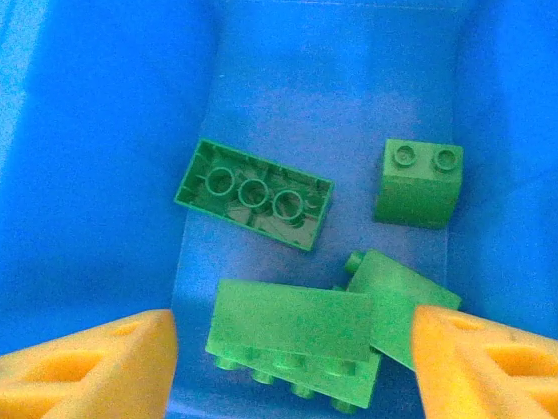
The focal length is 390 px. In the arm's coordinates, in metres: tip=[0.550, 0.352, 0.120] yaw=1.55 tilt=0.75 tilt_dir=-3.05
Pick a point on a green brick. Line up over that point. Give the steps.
Green brick: pixel (292, 321)
Going straight down, the gripper lands at: (307, 319)
Offset right in the picture: about -0.005 m
Offset up in the picture: about -0.001 m
Picture right, in the arm's axes = (cos(yaw), sin(yaw)) = (cos(1.55), sin(1.55)) = (0.021, 1.000)
Picture up, in the arm's axes = (-sin(yaw), cos(yaw)) = (-1.000, 0.021)
Move = offset right * picture right + offset up * picture up = -0.005 * (0.021, 1.000) + (-0.001) * (-1.000, 0.021) = (0.001, -0.005) m
Goal = tip + move = (0.550, 0.352) + (0.001, -0.005) = (0.551, 0.347) m
Length of the move = sqrt(0.001^2 + (-0.005)^2) = 0.005 m
Lined up already (within 0.02 m)? 0.005 < 0.02, so yes
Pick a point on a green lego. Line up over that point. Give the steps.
Green lego: pixel (272, 199)
Going straight down, the gripper lands at: (307, 319)
Offset right in the picture: about -0.015 m
Offset up in the picture: about 0.049 m
Picture right, in the arm's axes = (cos(yaw), sin(yaw)) = (cos(1.55), sin(1.55)) = (0.021, 1.000)
Picture up, in the arm's axes = (-sin(yaw), cos(yaw)) = (-1.000, 0.021)
Move = offset right * picture right + offset up * picture up = -0.015 * (0.021, 1.000) + 0.049 * (-1.000, 0.021) = (-0.049, -0.014) m
Goal = tip + move = (0.550, 0.352) + (-0.049, -0.014) = (0.501, 0.338) m
Length of the move = sqrt((-0.049)^2 + (-0.014)^2) = 0.051 m
Lined up already (within 0.02 m)? 0.051 >= 0.02, so no
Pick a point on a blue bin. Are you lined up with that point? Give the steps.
Blue bin: pixel (299, 53)
Going straight down, the gripper lands at: (307, 319)
Offset right in the picture: about -0.003 m
Offset up in the picture: about 0.130 m
Picture right, in the arm's axes = (cos(yaw), sin(yaw)) = (cos(1.55), sin(1.55)) = (0.021, 1.000)
Picture up, in the arm's axes = (-sin(yaw), cos(yaw)) = (-1.000, 0.021)
Move = offset right * picture right + offset up * picture up = -0.003 * (0.021, 1.000) + 0.130 * (-1.000, 0.021) = (-0.130, 0.000) m
Goal = tip + move = (0.550, 0.352) + (-0.130, 0.000) = (0.420, 0.352) m
Length of the move = sqrt((-0.130)^2 + 0.000^2) = 0.130 m
Lined up (within 0.02 m)? 0.130 >= 0.02, so no
